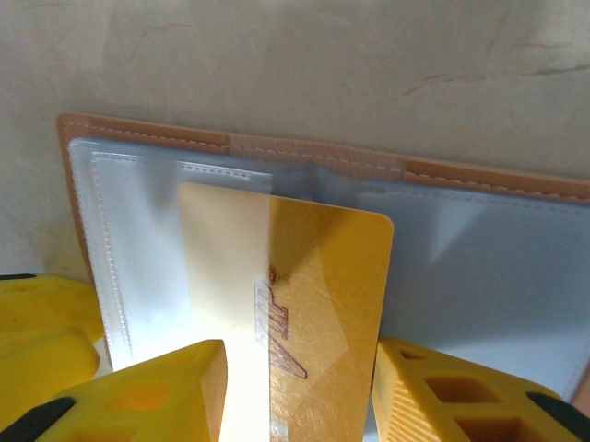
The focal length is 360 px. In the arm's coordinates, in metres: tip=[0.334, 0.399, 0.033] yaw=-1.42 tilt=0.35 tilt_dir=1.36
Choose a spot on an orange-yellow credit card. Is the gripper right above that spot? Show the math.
Orange-yellow credit card: pixel (323, 276)
Going straight down, the gripper lands at: (301, 348)
Gap right in the picture ≈ 0.005 m
Gap up in the picture ≈ 0.022 m
Picture right, in the arm's axes = (cos(yaw), sin(yaw)) = (cos(-1.42), sin(-1.42)) = (0.150, -0.989)
Picture up, in the arm's axes = (-sin(yaw), cos(yaw)) = (0.989, 0.150)
Move = gap right * picture right + gap up * picture up = 0.005 * (0.150, -0.989) + 0.022 * (0.989, 0.150) = (0.023, -0.002) m
New position = tip + move = (0.334, 0.399) + (0.023, -0.002) = (0.357, 0.397) m
Length of the move = sqrt(0.023^2 + (-0.002)^2) = 0.023 m
Lined up (within 0.02 m)? 0.023 >= 0.02, so no
